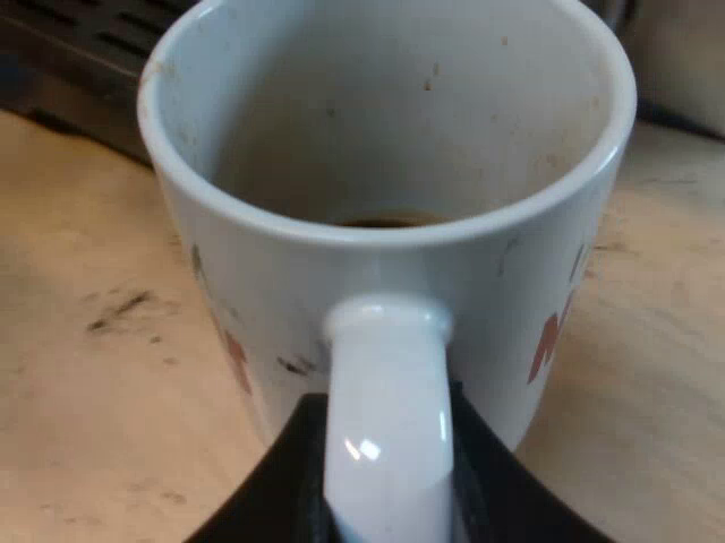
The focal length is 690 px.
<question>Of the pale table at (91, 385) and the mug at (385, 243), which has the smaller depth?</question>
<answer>the mug</answer>
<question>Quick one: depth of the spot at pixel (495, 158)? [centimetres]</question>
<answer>15.7 cm</answer>
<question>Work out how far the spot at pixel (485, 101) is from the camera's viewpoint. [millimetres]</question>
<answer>150 mm</answer>
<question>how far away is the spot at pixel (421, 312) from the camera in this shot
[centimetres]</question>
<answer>9.8 cm</answer>
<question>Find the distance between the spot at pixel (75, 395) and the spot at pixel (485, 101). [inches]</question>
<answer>9.2 in</answer>
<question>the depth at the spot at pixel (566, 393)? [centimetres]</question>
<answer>29.4 cm</answer>
